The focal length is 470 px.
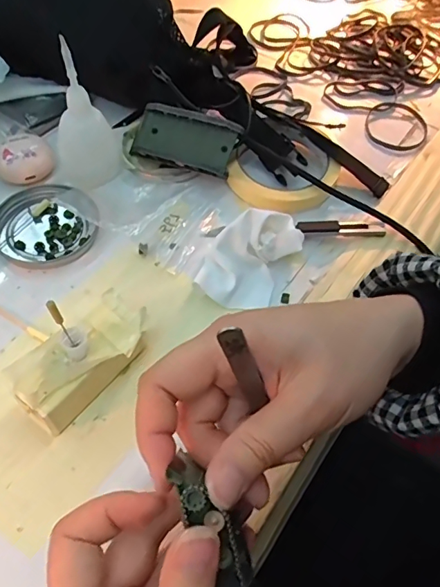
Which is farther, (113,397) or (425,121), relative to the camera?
(425,121)

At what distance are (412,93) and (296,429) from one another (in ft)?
1.436

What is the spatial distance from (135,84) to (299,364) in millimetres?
323

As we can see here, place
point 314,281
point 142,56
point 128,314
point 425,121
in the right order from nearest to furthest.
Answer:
point 128,314, point 314,281, point 142,56, point 425,121

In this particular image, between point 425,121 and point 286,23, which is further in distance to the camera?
point 286,23

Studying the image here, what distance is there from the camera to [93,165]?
1.233 ft

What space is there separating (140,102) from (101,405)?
27.7cm

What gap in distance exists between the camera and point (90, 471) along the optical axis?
27.0 centimetres

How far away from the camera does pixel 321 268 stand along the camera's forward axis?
360 mm

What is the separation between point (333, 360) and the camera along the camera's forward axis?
0.646 feet

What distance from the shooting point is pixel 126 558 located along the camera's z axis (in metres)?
0.196

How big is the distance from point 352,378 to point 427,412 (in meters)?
0.067

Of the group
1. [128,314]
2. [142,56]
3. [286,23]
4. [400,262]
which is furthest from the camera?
[286,23]

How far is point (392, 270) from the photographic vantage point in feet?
0.867

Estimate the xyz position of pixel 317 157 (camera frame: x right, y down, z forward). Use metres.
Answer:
(0.087, -0.122, 0.422)

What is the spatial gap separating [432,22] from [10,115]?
1.655 feet

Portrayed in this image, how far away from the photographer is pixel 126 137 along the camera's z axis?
42.3cm

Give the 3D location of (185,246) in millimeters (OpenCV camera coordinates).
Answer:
(-26, -36, 360)

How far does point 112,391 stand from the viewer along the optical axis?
11.64 inches

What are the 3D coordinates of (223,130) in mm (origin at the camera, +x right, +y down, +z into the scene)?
(3, -131, 379)

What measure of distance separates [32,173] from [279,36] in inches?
13.84

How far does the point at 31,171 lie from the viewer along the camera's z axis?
38.2 cm

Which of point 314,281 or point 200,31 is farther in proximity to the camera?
point 200,31
